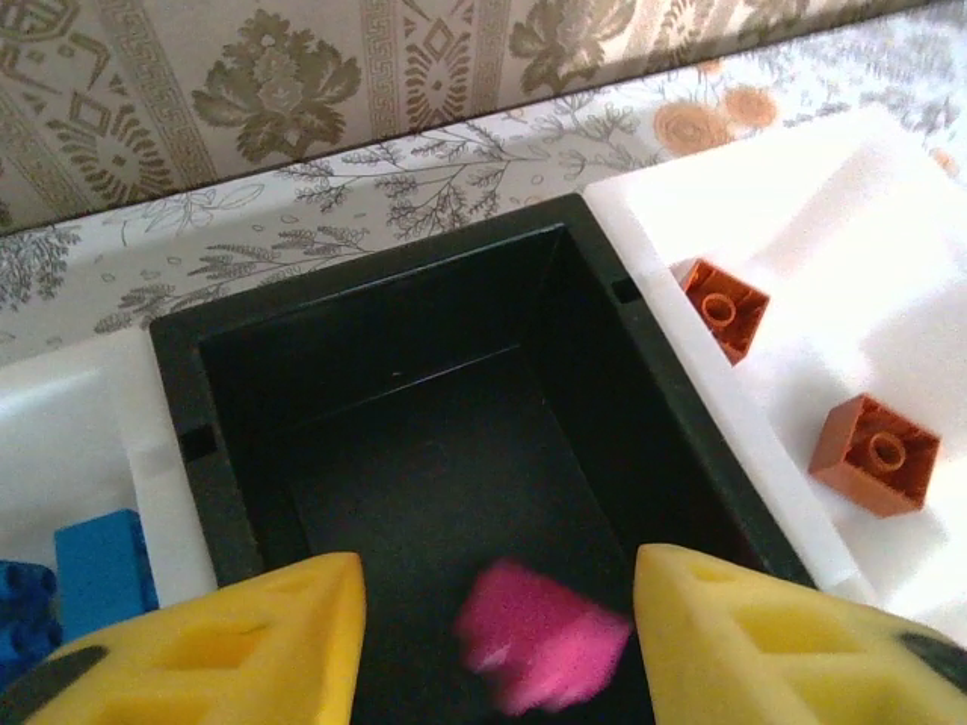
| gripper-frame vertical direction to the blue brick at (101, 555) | Down. |
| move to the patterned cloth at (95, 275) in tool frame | 15.6 cm to the left; 0.3 cm up; 15.0 cm forward. |
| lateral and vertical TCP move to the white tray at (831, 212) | 12.8 cm to the right; 2.7 cm up. |
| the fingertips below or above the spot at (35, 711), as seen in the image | Above. |
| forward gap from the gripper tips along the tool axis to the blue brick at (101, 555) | 5.0 cm. |
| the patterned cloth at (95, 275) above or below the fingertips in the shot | Above. |
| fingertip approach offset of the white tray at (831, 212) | 15.6 cm. |
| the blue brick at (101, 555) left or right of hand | Left. |
